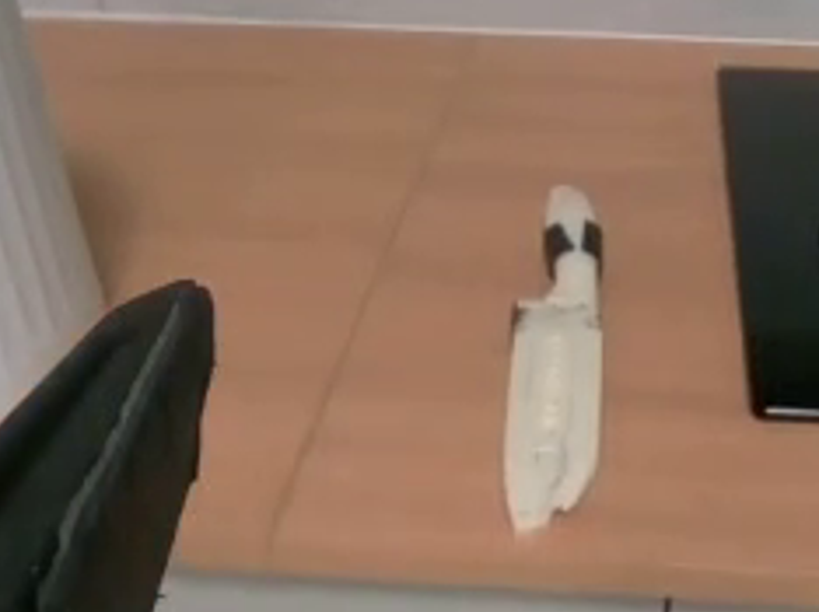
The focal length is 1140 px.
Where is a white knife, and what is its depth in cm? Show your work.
Location: (554, 403)
Endpoints: (512, 358), (600, 358)
Apparent size = 600 - 512 = 88 px
Real size ≈ 4.0 cm
Depth = focal length * real size / apparent size = 1140 * 4.0 / 88 = 51.8 cm
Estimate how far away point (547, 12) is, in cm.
88.2
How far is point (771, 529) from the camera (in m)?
0.45
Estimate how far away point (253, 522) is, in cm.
45.1
